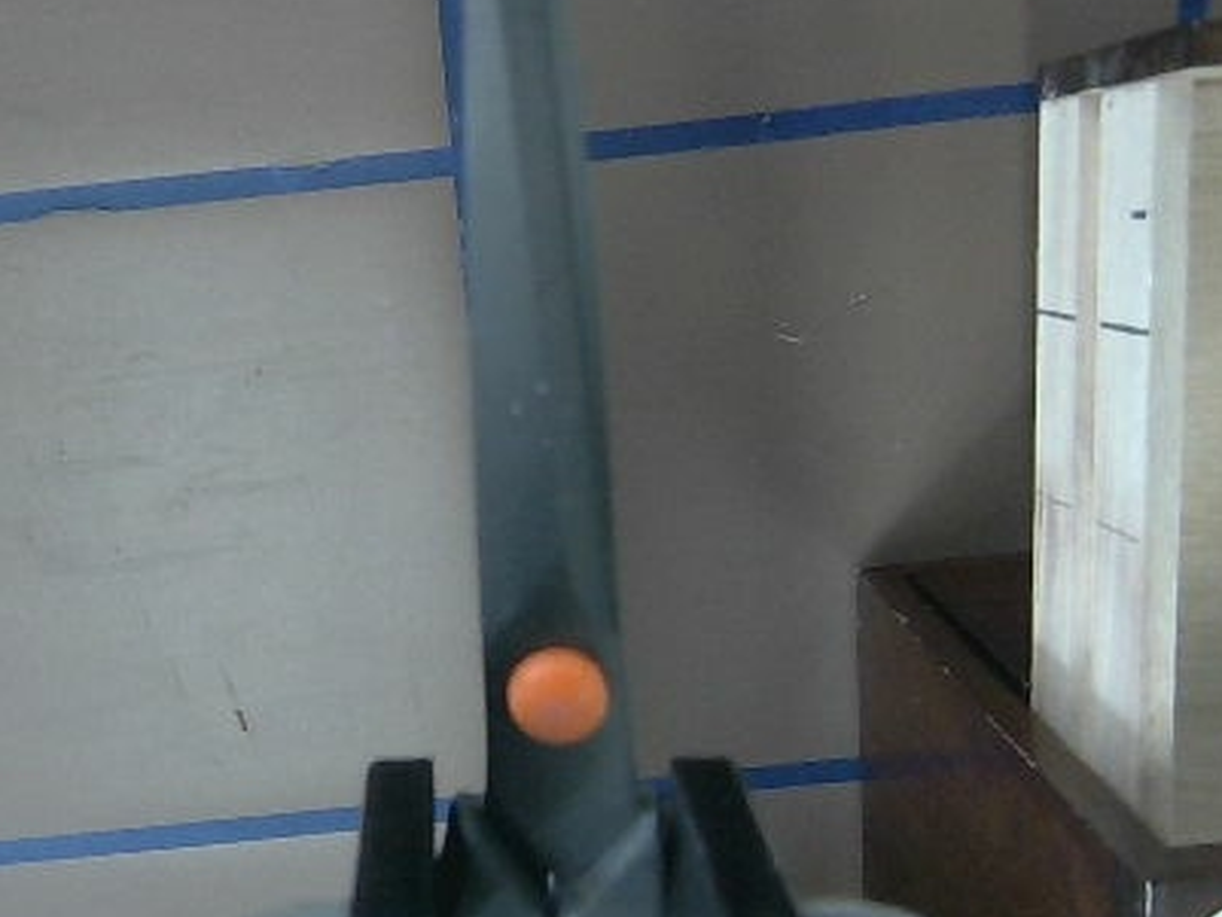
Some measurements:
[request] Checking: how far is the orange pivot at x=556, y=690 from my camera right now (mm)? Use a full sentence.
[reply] From the lens, the orange pivot at x=556, y=690 is about 141 mm away.
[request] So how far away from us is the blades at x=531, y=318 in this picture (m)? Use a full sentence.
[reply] The range from the camera to the blades at x=531, y=318 is 0.131 m.
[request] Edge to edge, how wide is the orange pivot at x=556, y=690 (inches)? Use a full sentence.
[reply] Width-wise, the orange pivot at x=556, y=690 comes in at 0.4 in.
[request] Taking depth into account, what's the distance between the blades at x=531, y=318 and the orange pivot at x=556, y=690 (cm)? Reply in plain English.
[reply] Straight-line distance, the blades at x=531, y=318 to the orange pivot at x=556, y=690: 3.8 cm.
